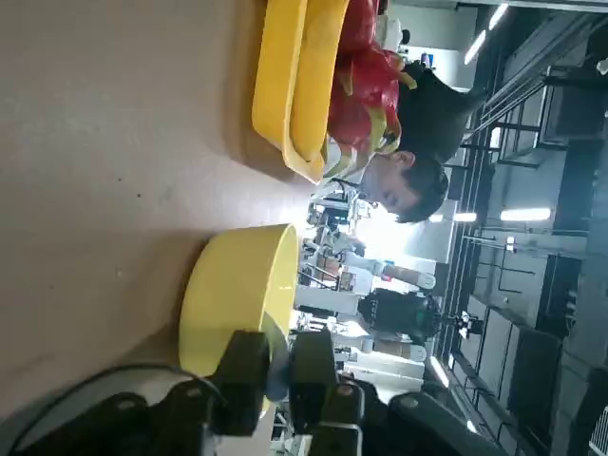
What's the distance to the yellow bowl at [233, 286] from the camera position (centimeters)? 18.3 centimeters.
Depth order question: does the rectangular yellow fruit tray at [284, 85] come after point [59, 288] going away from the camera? Yes.
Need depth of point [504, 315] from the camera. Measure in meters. 5.972 meters.
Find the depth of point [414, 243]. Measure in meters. 6.988 meters.
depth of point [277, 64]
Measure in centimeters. 24.3 centimeters.
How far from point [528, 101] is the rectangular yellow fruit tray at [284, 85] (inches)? 281.6 inches.
